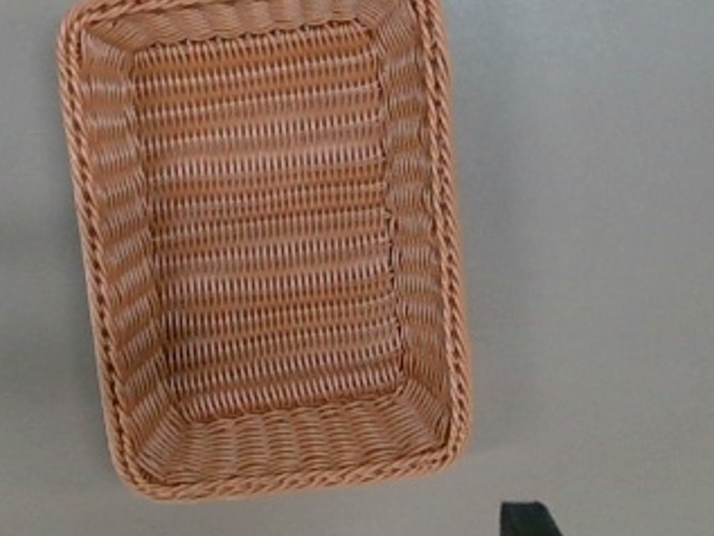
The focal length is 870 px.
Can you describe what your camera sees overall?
I see a rectangular, orange-brown woven basket from above, resting on a plain grey surface. A small part of a dark object shows at the bottom edge of the view, and the rest of the surface is clear.
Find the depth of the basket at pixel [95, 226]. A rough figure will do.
About 55 cm
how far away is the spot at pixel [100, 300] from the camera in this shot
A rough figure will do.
About 56 cm
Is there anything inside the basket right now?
No, the basket is empty.
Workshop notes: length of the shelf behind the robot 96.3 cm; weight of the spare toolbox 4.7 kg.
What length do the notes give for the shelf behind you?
The notes give the shelf's length as 96.3 cm.
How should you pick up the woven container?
Grip it gently by its braided rim and lift it evenly so the weave doesn't bend.
